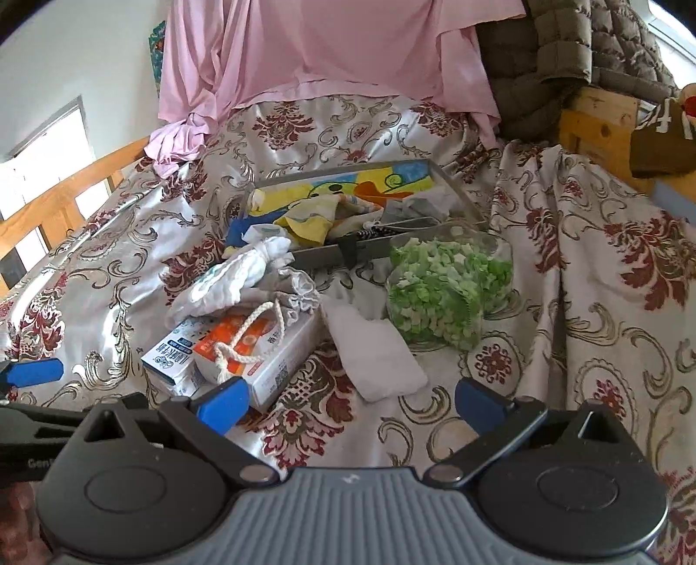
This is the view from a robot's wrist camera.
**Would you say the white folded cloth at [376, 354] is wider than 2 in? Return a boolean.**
True

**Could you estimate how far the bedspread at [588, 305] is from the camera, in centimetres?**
25.3 cm.

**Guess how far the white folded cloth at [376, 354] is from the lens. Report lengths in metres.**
0.288 m.

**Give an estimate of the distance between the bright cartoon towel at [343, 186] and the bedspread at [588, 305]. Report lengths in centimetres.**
45.5 cm.

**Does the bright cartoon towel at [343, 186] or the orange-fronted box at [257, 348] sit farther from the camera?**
The bright cartoon towel.

